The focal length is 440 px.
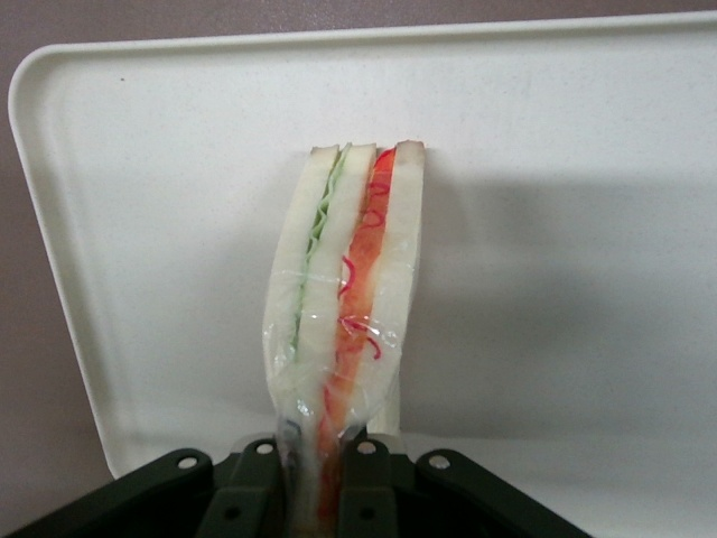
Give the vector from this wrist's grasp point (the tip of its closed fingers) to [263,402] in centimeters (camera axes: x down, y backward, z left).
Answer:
(2.1, -8.5, 4.4)

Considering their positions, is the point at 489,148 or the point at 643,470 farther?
the point at 643,470

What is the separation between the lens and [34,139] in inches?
8.29

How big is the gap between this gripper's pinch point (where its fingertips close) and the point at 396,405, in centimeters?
5.7

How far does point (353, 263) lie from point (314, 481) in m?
0.066

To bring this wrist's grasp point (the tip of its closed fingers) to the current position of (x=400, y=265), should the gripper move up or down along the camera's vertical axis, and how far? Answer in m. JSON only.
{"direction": "up", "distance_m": 0.056}

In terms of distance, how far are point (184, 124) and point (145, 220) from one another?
2.12 inches

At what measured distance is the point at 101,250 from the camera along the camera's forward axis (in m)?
0.230

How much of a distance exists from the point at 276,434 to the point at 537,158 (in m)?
0.147

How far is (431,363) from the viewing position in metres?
0.222

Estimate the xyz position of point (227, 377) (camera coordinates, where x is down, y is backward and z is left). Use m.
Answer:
(0.058, -0.246, 0.076)

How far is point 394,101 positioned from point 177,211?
11.8 cm

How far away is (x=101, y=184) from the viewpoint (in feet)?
0.709

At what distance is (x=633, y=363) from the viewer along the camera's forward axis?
0.205 meters

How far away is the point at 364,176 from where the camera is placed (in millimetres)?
165

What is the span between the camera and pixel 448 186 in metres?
0.190

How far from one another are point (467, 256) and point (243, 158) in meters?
0.113

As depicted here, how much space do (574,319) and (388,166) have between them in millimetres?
115

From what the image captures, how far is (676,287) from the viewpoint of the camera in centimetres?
19.0

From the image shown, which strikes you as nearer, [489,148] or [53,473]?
[489,148]

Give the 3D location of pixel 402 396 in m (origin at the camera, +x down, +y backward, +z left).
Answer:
(0.065, -0.232, -0.022)

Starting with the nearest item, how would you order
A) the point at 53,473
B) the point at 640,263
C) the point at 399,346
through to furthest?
the point at 399,346, the point at 640,263, the point at 53,473

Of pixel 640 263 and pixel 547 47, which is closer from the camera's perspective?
pixel 547 47

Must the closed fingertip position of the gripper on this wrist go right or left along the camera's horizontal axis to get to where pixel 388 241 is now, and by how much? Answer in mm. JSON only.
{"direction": "right", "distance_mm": 21}

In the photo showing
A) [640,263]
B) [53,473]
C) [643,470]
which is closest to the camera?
[640,263]

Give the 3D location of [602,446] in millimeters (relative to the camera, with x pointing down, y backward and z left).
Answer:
(89, -224, -125)

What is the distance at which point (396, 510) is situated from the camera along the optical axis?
88 millimetres
